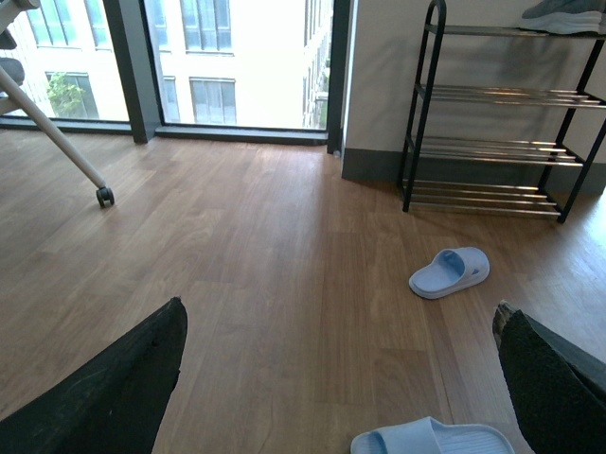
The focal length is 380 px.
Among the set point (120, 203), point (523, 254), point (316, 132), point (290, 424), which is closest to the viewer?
point (290, 424)

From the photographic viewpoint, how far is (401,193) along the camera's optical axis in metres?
1.25

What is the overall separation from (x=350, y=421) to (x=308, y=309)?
9.98 inches

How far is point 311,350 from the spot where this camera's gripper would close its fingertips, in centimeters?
64.4

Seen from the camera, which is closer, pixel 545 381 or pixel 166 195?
pixel 545 381

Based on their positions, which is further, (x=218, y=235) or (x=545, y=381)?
(x=218, y=235)

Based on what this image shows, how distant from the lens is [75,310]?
804 mm

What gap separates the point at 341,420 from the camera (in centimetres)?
59.9

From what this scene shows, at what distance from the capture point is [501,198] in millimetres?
1215

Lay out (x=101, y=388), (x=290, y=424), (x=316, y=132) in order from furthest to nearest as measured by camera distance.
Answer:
(x=316, y=132) → (x=290, y=424) → (x=101, y=388)

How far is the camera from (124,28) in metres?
1.50

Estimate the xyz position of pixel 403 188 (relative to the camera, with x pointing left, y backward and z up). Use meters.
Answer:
(-0.339, -1.269, 0.144)

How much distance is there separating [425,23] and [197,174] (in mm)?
912

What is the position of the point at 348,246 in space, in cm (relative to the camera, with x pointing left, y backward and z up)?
(-12.1, -99.6, -3.9)

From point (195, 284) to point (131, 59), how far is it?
117.8cm

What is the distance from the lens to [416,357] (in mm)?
696

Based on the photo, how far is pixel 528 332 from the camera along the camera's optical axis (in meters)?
0.09

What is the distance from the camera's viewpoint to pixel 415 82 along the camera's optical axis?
1.15 meters

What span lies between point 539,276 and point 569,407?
94.9 cm

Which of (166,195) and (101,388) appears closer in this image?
(101,388)

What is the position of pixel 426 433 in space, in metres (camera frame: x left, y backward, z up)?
(-0.183, -0.555, -0.299)

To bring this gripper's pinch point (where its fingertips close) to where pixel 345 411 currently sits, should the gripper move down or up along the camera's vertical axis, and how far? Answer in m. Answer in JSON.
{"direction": "down", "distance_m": 0.271}

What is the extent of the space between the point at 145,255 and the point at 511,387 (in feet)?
3.27

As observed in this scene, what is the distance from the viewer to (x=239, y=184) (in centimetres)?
134.0

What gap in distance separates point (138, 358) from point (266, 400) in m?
0.61

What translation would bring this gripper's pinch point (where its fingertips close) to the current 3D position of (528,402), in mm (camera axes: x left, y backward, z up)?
(-42, 17, -17)

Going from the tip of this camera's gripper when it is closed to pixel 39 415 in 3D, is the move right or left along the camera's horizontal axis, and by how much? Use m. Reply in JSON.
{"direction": "left", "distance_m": 0.051}
